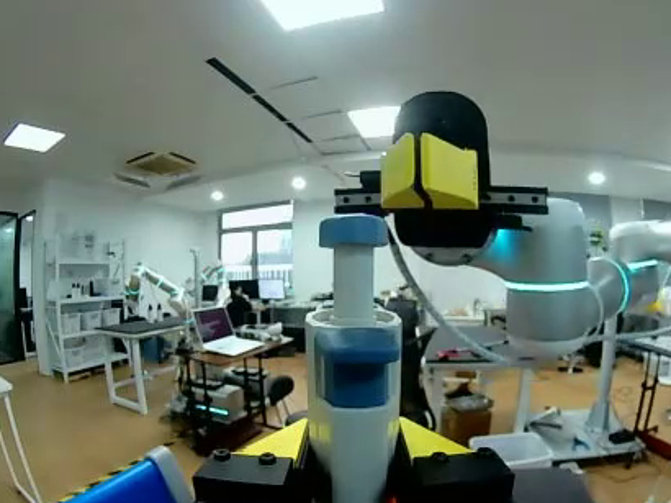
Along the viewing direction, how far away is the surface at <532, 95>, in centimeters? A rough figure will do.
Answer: 231 centimeters
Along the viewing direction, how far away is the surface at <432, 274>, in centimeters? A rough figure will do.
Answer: 516 centimeters
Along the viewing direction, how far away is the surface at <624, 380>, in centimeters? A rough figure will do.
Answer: 270 centimeters
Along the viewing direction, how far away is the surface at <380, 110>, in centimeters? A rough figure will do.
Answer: 281 centimeters
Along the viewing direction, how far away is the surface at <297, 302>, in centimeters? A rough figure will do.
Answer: 549 centimeters
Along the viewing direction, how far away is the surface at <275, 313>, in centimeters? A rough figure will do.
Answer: 546 centimeters
